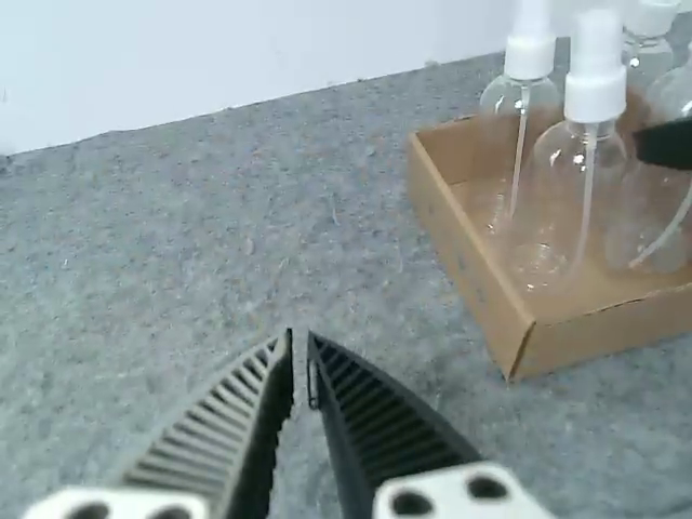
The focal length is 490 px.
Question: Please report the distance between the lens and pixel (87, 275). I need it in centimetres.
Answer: The depth is 35.1 cm.

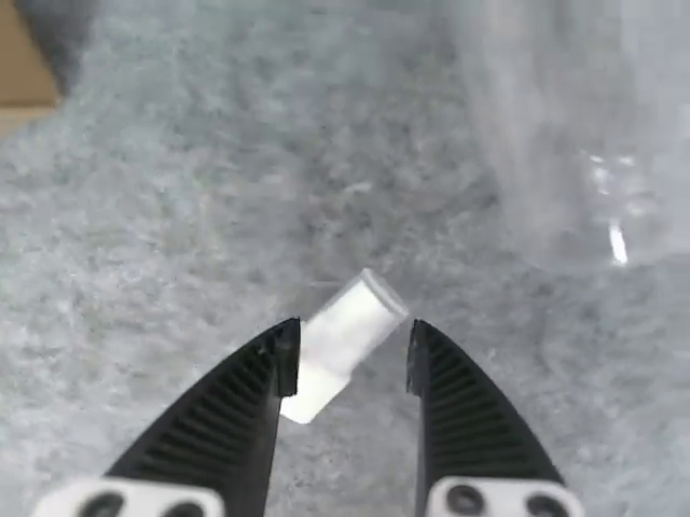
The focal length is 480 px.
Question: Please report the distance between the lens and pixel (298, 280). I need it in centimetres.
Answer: The depth is 14.1 cm.

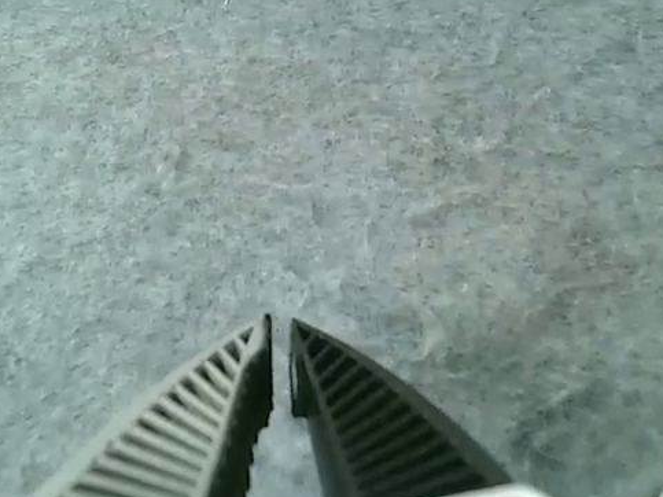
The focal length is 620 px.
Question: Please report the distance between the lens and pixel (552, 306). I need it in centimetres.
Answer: The depth is 19.1 cm.

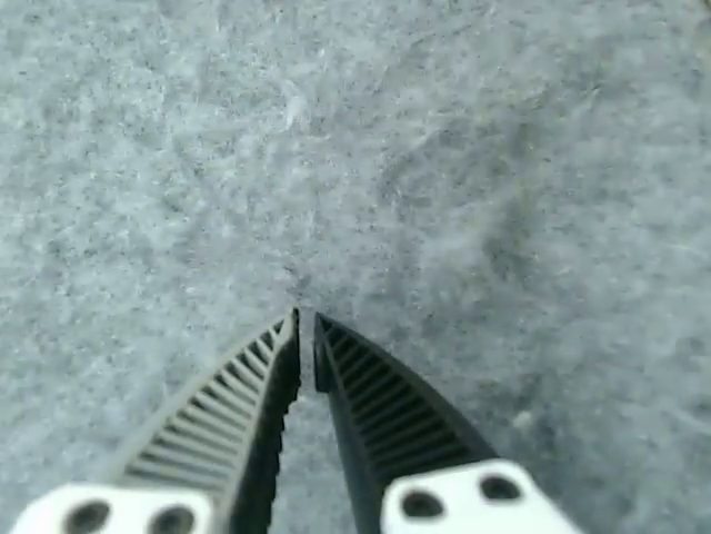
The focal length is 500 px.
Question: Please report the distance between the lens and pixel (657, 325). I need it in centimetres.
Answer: The depth is 13.8 cm.

